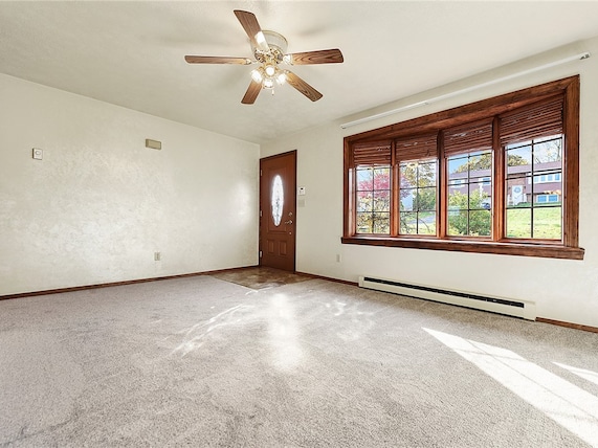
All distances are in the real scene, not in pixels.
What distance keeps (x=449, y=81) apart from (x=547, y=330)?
2.87 metres

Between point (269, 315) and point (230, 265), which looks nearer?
point (269, 315)

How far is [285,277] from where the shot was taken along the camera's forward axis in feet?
16.0

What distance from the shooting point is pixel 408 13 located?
2242 mm

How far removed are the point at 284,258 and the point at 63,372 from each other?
3.96 m

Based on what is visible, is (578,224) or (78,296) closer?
(578,224)

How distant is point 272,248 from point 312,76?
11.6 feet

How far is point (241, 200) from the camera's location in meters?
5.88

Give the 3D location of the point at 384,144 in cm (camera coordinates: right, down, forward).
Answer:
(132, -121, 423)

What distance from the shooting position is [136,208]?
4.52 meters

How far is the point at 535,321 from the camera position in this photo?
2.69 m

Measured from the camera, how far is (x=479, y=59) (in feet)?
9.34

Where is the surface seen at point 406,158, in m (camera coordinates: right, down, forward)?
(1.58, -0.95, 4.00)

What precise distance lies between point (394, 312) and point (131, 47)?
383cm

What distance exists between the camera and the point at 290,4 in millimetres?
2191

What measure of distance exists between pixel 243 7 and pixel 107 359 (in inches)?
112

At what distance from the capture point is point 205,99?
398 cm

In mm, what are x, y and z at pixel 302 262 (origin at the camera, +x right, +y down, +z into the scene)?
(70, 716, 5248)

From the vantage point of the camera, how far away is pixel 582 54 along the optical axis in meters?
2.46

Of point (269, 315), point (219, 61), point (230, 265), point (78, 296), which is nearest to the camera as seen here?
point (219, 61)

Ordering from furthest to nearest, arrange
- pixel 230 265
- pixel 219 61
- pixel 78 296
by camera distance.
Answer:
pixel 230 265 > pixel 78 296 > pixel 219 61

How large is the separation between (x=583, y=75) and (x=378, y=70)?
6.25 feet

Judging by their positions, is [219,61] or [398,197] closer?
[219,61]
